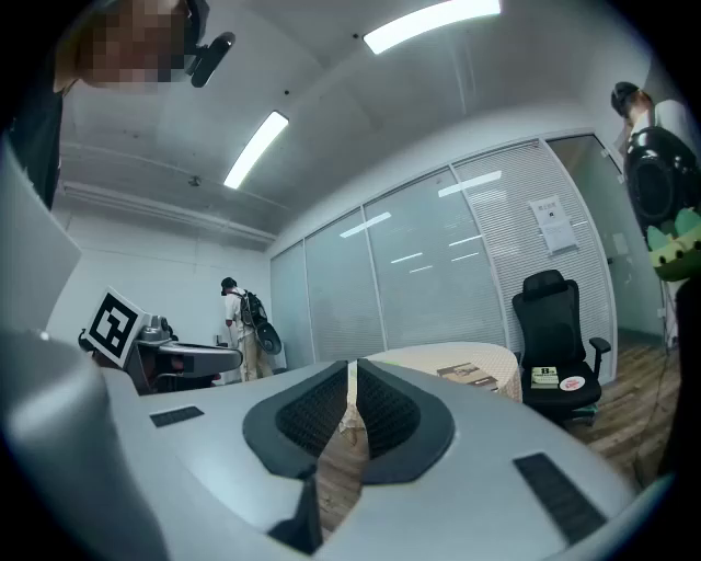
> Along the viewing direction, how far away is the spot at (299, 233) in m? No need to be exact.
2.6
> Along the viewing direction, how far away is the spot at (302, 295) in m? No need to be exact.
2.4
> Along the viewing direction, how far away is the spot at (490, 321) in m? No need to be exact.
1.1
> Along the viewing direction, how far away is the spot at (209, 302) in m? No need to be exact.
2.2
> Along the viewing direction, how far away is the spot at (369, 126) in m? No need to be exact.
1.9
